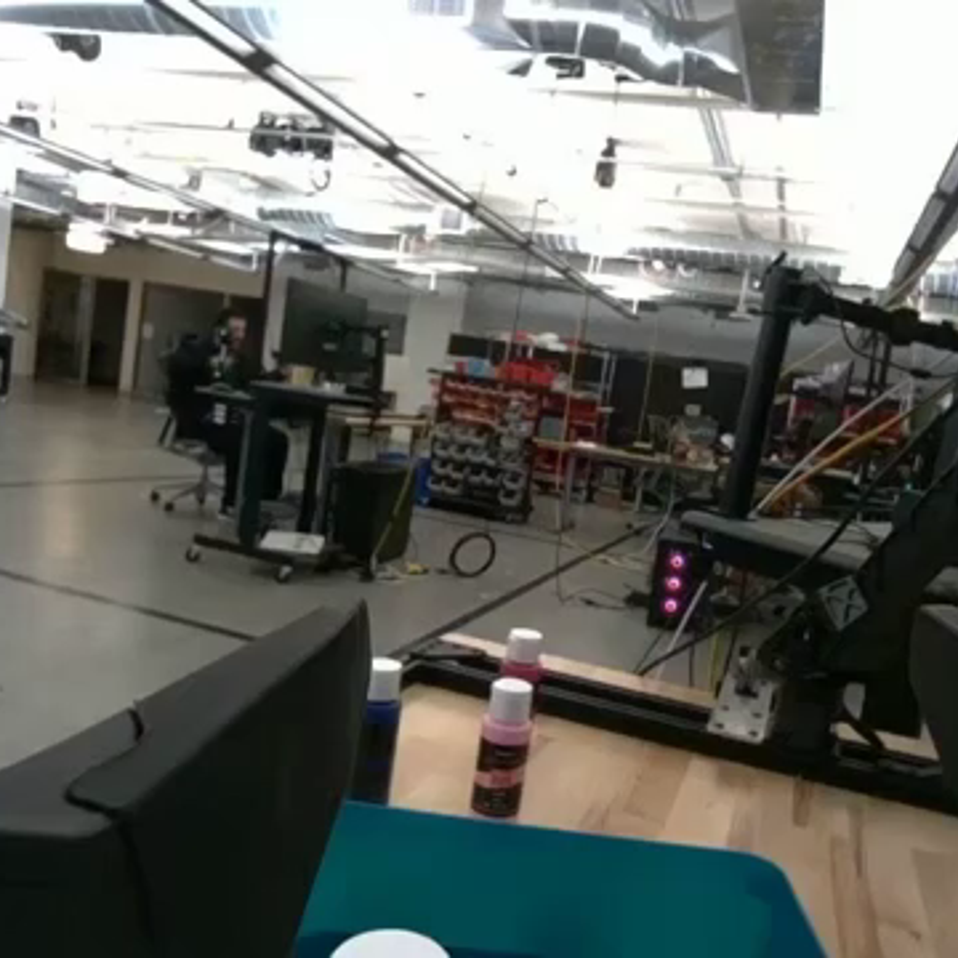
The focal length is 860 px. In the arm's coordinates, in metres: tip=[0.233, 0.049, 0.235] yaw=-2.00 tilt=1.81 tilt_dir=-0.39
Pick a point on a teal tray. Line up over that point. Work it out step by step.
Teal tray: pixel (509, 890)
Where the gripper would land: below the image
Gap right in the image ≈ -0.011 m
Gap up in the image ≈ 0.283 m
Image right, in the arm's axes = (cos(yaw), sin(yaw)) = (cos(-2.00), sin(-2.00)) = (-0.416, -0.909)
Image up, in the arm's axes = (-sin(yaw), cos(yaw)) = (0.909, -0.416)
Move = gap right * image right + gap up * image up = -0.011 * (-0.416, -0.909) + 0.283 * (0.909, -0.416) = (0.262, -0.108) m
Goal = tip + move = (0.233, 0.049) + (0.262, -0.108) = (0.495, -0.059) m
Distance to move = sqrt(0.262^2 + (-0.108)^2) = 0.283 m
Lined up already (within 0.02 m)? 0.283 >= 0.02, so no
